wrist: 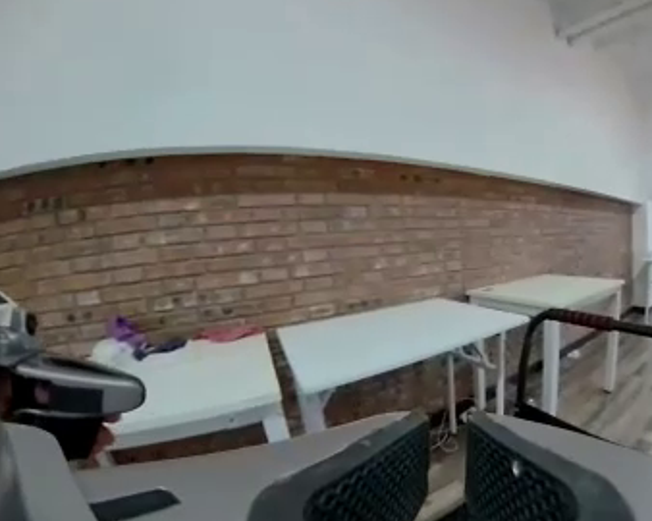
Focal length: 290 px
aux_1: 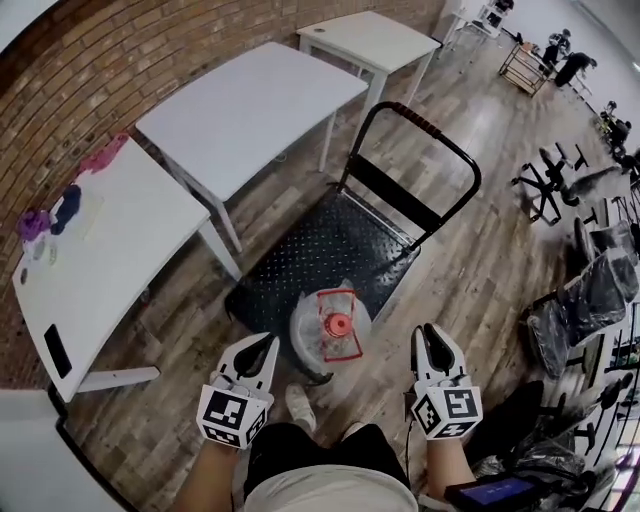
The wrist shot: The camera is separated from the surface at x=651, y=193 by 1.87 metres.
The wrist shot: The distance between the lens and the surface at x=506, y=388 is 1.51 metres.
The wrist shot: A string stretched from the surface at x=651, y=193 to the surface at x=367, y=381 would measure 3.70 metres.
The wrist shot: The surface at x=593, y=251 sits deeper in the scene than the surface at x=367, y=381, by 0.50 metres.
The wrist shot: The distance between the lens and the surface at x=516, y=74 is 1.36 metres.
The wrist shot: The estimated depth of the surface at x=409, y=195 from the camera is 1.36 metres.
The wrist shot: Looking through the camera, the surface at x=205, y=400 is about 0.63 metres away.
